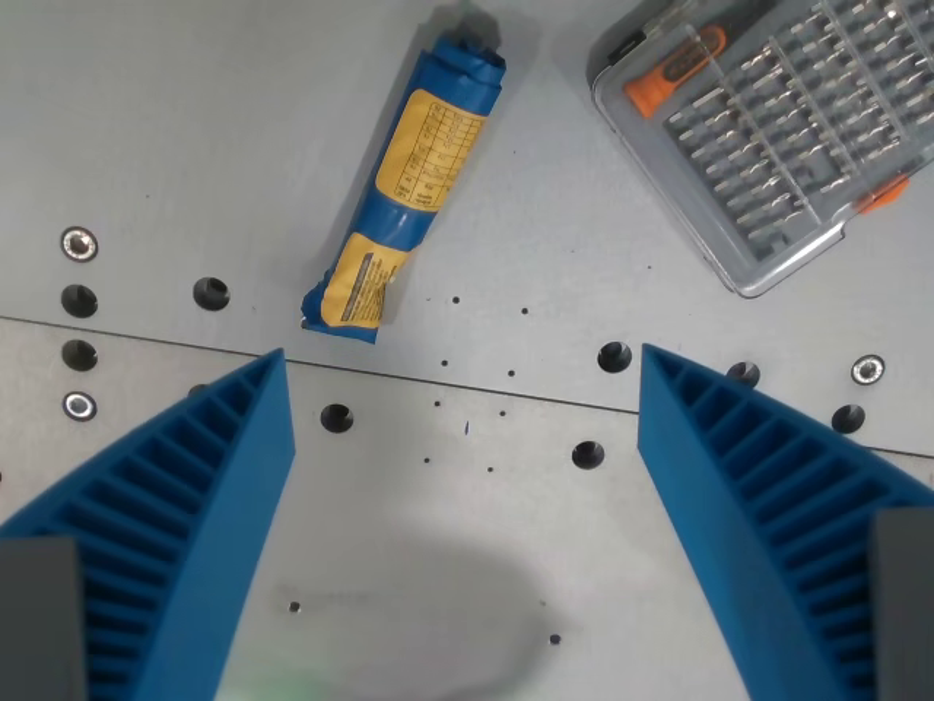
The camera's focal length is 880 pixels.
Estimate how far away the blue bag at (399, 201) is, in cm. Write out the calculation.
Physical size ~ 15.0 cm
Edge pixels: (335, 335), (475, 43)
Apparent size = sqrt((475 - 335)**2 + (335 - 43)**2) = 324 px
Depth = focal length * physical size / apparent size = 880 * 15.0 / 324 = 40.7 cm
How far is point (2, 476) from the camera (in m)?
0.494
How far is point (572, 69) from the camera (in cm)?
40.4
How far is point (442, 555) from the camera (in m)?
0.525
